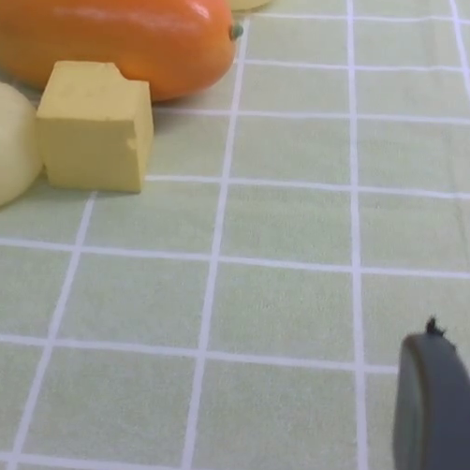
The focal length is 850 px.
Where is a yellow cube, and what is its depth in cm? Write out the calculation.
Position in the image: (94, 107)
Edges: (91, 189), (98, 62)
Size in the image = √((98 − 91)² + (189 − 62)²) = 127 px
Actual size ≈ 4.5 cm
Depth = focal length × actual size / size in the image = 850 × 4.5 / 127 = 30.1 cm
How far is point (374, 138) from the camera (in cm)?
32.3
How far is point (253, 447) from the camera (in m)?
0.230
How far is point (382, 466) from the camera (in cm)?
22.5
